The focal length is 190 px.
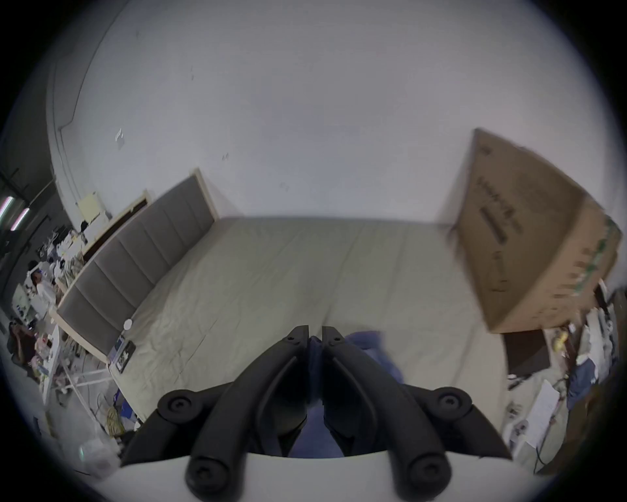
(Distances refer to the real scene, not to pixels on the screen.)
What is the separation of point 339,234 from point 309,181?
12.05 inches

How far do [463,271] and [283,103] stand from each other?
40.28 inches

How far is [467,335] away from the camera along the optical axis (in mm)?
392

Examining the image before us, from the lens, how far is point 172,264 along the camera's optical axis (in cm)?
86.3

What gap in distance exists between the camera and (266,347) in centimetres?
48.3

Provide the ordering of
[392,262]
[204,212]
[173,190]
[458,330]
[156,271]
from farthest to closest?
[204,212], [173,190], [156,271], [392,262], [458,330]

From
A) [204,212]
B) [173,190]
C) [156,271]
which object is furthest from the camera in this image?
[204,212]

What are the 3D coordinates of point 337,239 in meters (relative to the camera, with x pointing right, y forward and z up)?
(0.107, 0.815, 0.055)

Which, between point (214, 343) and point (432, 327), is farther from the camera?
point (214, 343)

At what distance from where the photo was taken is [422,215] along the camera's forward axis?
2.656 feet

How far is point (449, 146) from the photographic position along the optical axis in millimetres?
558

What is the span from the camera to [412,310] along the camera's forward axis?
50.4 cm

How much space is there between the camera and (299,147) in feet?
2.544

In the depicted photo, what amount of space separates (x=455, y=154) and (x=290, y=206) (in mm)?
868

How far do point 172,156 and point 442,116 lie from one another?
1.598m

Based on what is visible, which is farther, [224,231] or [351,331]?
[224,231]

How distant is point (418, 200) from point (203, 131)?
1.220 m

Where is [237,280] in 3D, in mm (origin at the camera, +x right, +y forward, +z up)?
(-307, 708, -116)

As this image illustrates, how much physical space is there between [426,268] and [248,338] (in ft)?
2.181

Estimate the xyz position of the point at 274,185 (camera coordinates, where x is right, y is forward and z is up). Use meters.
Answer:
(-0.206, 0.949, 0.353)

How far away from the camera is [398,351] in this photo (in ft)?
1.376

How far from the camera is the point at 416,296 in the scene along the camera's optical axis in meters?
0.537

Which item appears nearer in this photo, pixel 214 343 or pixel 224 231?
pixel 214 343
